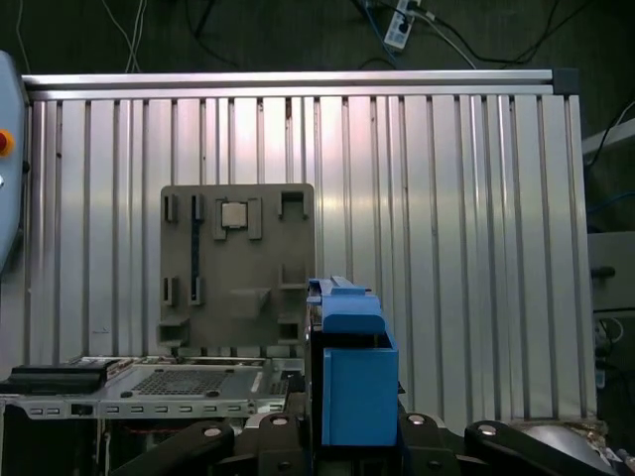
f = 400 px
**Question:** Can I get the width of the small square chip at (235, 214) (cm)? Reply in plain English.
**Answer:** 3.3 cm wide.

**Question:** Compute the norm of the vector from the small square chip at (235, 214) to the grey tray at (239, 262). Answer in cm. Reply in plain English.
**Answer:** That's roughly 6.4 cm.

